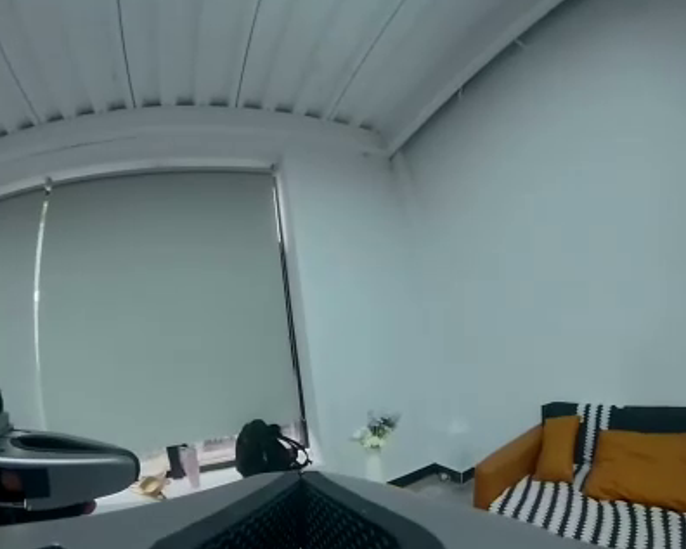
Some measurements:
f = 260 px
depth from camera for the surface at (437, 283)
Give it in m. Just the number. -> 1.98
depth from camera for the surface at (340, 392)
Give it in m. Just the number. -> 1.53
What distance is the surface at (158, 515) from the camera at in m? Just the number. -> 0.04
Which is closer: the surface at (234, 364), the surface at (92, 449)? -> surface at (92, 449)
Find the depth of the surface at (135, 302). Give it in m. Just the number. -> 1.34
